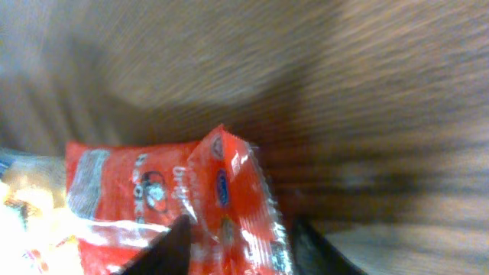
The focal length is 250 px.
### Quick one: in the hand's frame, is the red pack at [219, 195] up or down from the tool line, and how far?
Up 0.016m.

